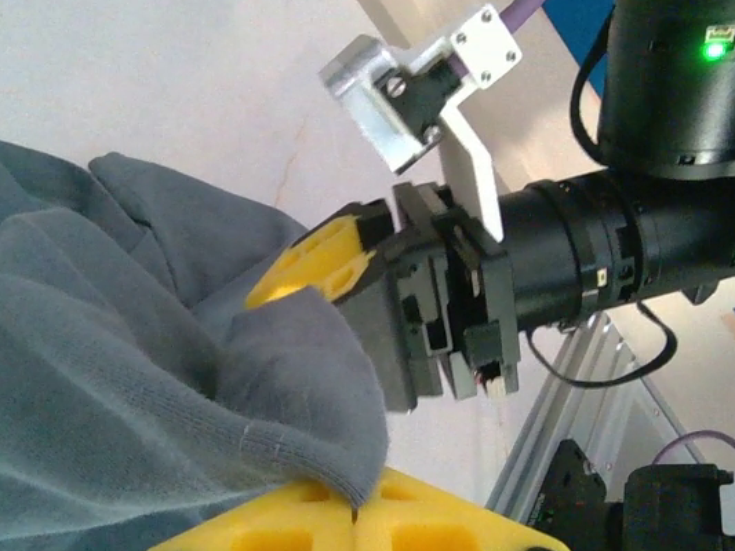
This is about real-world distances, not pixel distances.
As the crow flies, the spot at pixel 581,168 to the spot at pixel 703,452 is 0.404m.
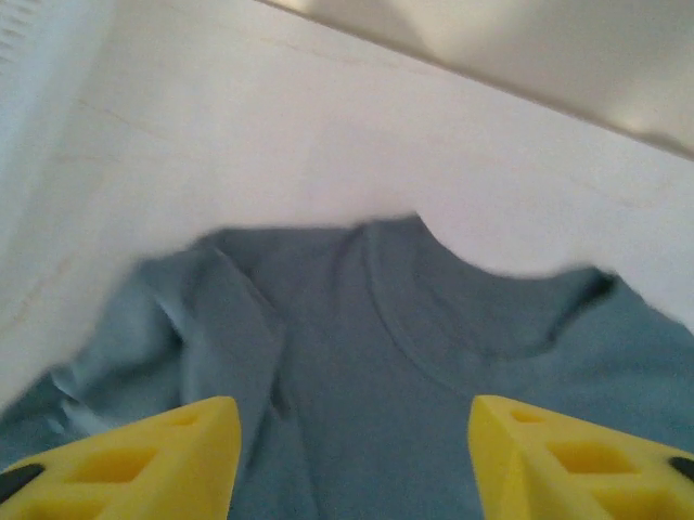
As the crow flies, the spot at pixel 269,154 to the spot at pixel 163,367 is 0.153m.
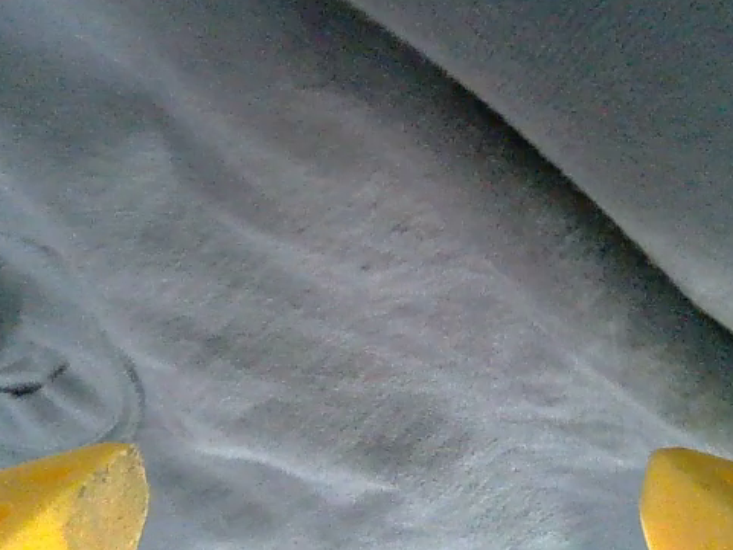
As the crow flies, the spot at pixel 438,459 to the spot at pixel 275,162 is 0.103m.
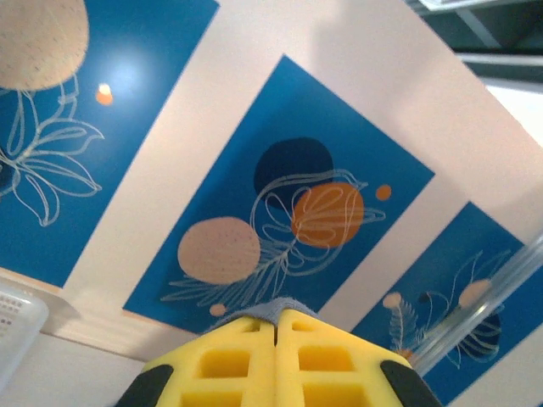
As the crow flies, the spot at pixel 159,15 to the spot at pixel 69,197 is 0.349m.
